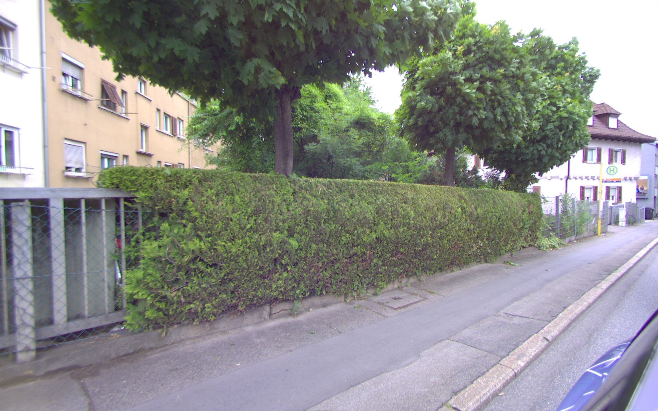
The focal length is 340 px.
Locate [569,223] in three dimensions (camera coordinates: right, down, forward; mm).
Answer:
(8726, 744, 12121)

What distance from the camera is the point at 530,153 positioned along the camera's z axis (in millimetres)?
9053

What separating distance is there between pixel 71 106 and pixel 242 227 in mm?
13052

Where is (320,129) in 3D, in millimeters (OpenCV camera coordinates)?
(-127, -2327, 11403)

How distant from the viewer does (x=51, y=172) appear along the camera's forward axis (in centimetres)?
1158

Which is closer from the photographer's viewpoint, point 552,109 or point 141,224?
point 141,224

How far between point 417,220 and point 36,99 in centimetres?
1251

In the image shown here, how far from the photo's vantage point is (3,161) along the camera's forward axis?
31.9ft

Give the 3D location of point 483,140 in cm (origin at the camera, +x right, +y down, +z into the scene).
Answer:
(318, -117, 684)

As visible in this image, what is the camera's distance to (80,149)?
515 inches

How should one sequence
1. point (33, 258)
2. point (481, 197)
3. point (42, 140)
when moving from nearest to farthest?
1. point (33, 258)
2. point (481, 197)
3. point (42, 140)

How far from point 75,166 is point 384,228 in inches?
482

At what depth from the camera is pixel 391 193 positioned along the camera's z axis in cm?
512

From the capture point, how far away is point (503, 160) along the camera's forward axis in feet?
32.3

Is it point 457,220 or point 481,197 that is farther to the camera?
point 481,197

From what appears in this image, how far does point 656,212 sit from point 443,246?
50.2 meters

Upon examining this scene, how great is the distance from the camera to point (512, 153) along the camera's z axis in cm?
931

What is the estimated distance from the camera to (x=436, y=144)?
6754 millimetres

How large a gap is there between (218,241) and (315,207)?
126 cm

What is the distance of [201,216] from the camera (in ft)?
10.4

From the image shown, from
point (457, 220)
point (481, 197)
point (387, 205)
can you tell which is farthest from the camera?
point (481, 197)

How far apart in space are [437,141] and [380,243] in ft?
9.86

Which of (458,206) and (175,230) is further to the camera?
(458,206)
